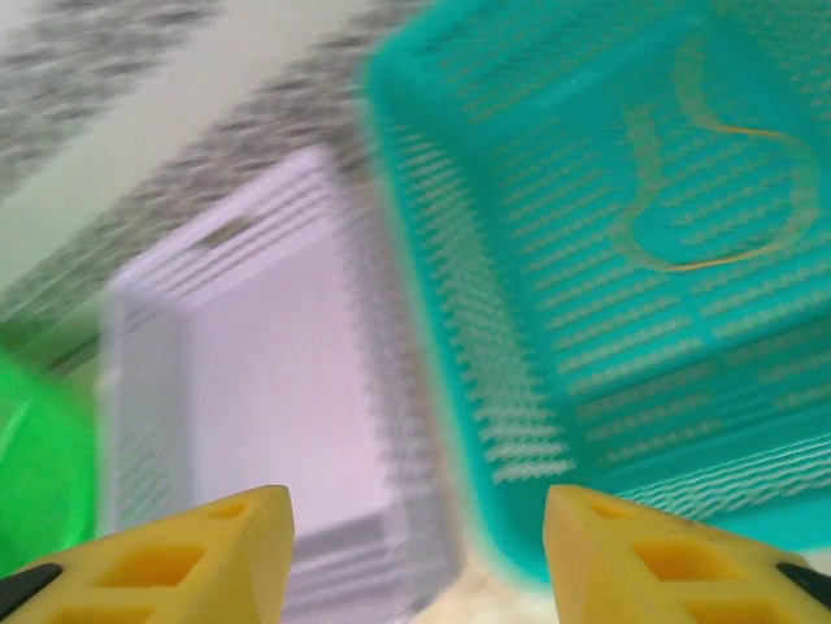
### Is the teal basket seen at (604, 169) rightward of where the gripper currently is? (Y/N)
Y

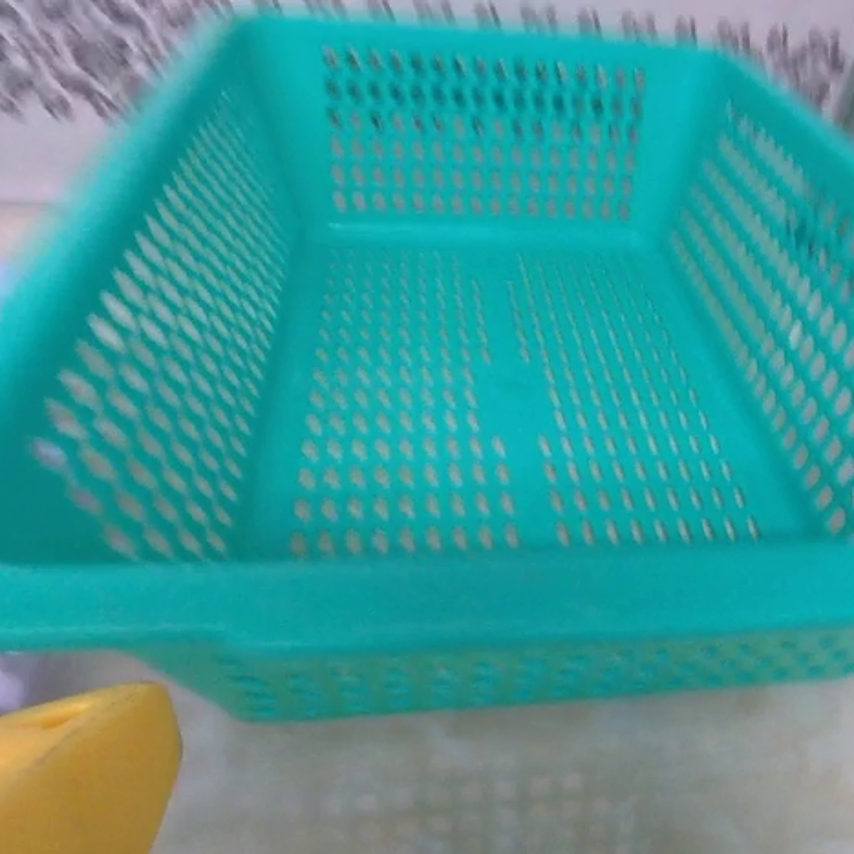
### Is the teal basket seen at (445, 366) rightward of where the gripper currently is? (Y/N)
N

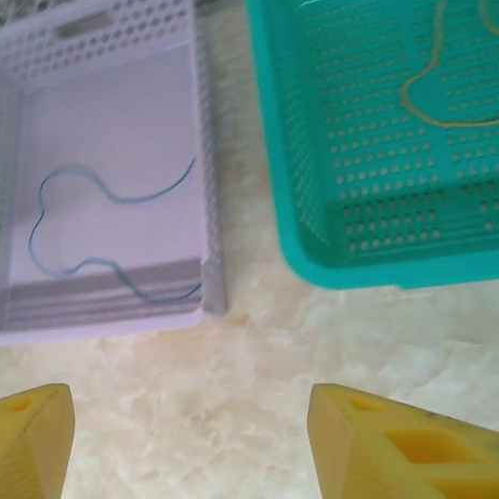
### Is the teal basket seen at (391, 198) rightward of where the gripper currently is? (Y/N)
Y

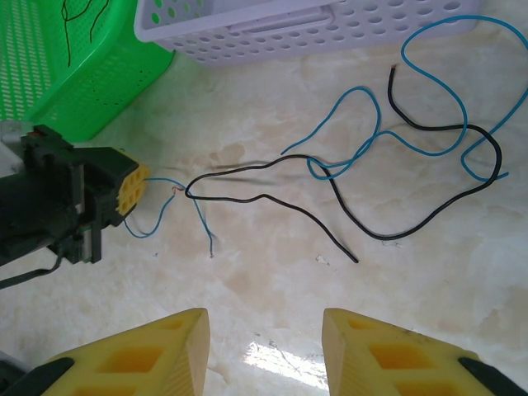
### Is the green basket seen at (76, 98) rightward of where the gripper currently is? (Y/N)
N

